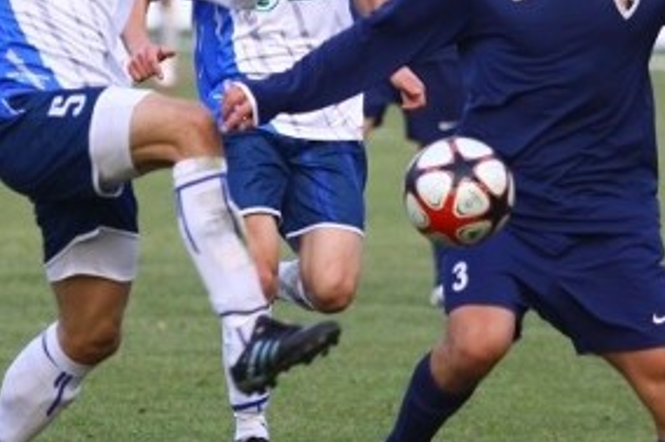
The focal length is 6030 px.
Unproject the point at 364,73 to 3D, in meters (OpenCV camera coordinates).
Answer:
(0.08, -0.38, 15.37)

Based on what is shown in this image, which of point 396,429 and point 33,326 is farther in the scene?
point 33,326

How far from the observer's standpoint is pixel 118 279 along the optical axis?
53.2 ft

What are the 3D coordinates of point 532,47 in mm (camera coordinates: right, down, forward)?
(507, -439, 15284)

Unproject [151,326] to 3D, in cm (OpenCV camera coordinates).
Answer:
(-78, 45, 2599)

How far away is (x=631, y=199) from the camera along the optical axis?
1533cm

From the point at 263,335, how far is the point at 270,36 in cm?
662

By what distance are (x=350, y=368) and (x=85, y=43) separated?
309 inches

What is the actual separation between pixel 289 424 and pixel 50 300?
19.7 ft

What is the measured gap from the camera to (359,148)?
20.7 meters

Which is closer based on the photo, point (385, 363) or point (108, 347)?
point (108, 347)

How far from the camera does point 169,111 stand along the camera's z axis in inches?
578

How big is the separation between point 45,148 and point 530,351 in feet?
34.4

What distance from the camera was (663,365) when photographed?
15.0 meters

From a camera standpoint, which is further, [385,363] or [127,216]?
[385,363]

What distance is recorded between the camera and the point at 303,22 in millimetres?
20811

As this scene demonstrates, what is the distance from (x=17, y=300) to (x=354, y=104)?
648 cm

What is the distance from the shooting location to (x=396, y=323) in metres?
26.5

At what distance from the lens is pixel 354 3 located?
21.7m

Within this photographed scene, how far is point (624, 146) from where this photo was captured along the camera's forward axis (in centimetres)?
1537

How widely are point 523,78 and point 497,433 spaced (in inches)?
226
